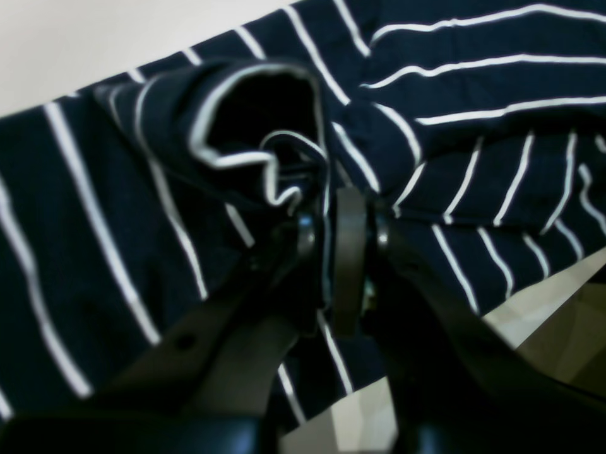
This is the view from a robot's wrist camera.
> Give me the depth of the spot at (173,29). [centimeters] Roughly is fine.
Looks like 18 cm.
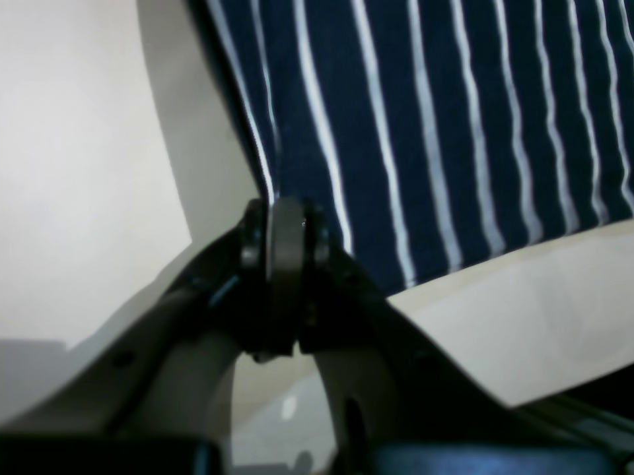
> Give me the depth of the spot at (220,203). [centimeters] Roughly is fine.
Looks like 14 cm.
